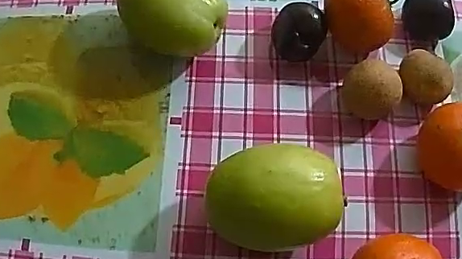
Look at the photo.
### With the camera looking straight north, which compass direction, west or east, leads from the orange at pixel x=457, y=141 toward the fruit at pixel x=274, y=195?
west

### To help someone find the orange at pixel x=457, y=141, should I tell them to look left of the fruit at pixel x=274, y=195 in the image?
no

